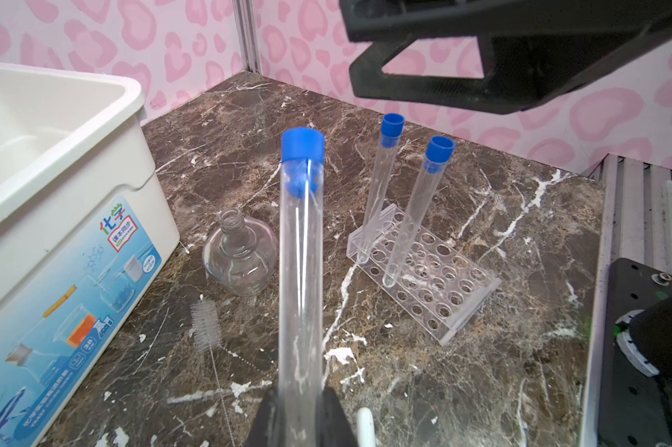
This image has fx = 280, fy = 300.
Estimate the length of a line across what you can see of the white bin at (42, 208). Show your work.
Real size ≈ 29.7 cm
Edge pixels: (45, 69), (45, 431)
Size in pixels = 431 − 69 = 362 px
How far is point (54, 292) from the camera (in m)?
0.206
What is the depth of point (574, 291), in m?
0.293
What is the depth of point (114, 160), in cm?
22.7
